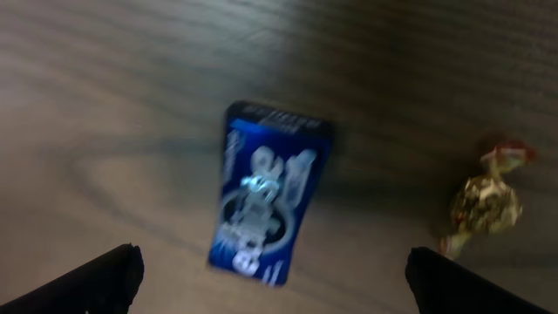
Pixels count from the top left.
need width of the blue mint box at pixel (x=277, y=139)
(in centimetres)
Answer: It measures about 3.2 cm.
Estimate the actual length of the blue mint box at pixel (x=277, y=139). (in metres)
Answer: I'd guess 0.070 m.
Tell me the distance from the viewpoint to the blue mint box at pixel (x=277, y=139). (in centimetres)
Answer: Roughly 9.5 cm from the viewpoint.
